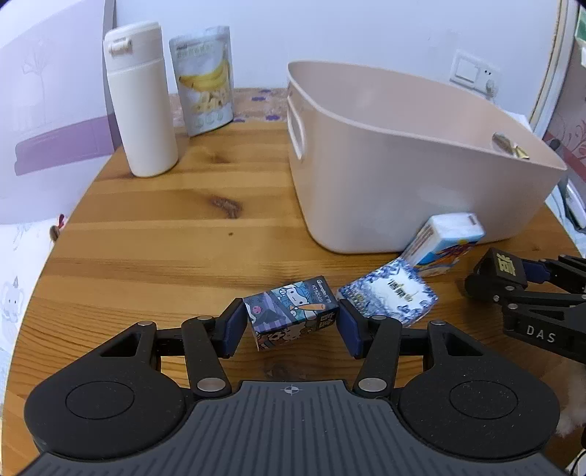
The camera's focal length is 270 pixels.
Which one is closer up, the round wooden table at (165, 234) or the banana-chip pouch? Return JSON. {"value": "round wooden table"}
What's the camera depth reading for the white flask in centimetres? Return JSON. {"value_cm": 21.8}
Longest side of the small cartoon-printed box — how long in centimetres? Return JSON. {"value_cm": 4.6}
